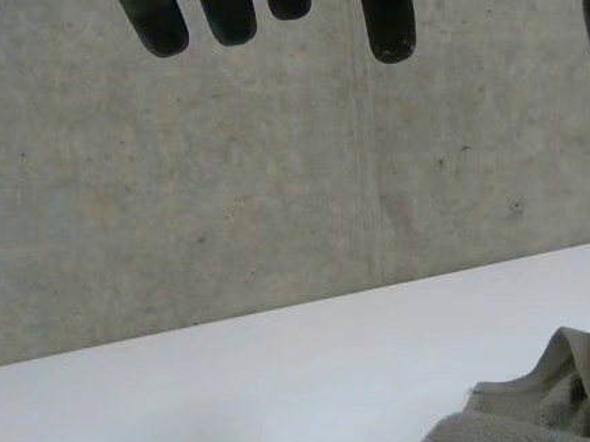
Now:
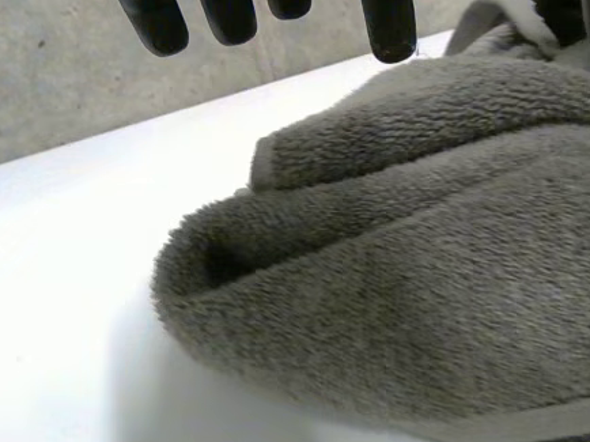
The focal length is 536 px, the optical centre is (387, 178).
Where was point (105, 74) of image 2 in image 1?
[244, 268]
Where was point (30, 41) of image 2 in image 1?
[193, 238]
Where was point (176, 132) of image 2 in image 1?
[293, 331]
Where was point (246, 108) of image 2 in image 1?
[356, 315]
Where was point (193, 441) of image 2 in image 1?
out of view
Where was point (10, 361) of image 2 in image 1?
out of view
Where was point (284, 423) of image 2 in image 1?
out of view
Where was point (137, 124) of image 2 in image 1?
[260, 313]
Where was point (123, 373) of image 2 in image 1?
out of view
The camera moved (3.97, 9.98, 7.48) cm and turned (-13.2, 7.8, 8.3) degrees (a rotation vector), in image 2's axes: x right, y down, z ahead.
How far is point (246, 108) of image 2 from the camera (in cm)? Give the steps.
Match in image 1: (356, 315)
Lens distortion: small
With the camera's turn undone = (356, 315) rotated by (13.2, -7.8, -8.3) degrees = (295, 198)
Shift in y = 198 - 108 = 90 px
Pixels from centre = 198 - 178 = 20 px
Depth = (focal length × move down - pixels from centre × move ahead) / shift = (536 × 9.98 - 20 × 7.48) / 90 = (5349.28 - 149.6) / 90 = 5199.68 / 90 = 57.8 cm
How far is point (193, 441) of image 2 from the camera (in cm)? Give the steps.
Match in image 1: out of view, so can't triangulate
Depth by eye ≈ 24.9 cm
